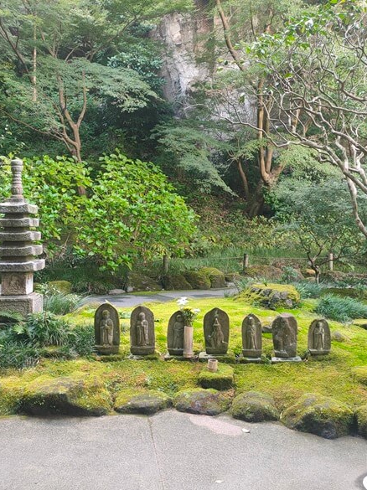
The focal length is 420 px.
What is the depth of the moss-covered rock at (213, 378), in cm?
452.0
